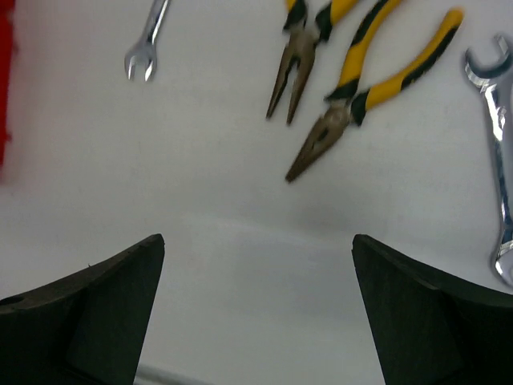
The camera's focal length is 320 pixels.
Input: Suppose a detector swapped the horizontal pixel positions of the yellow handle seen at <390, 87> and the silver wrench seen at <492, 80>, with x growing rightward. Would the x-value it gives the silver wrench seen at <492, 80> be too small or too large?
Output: too small
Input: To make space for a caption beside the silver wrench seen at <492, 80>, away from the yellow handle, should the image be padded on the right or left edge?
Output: right
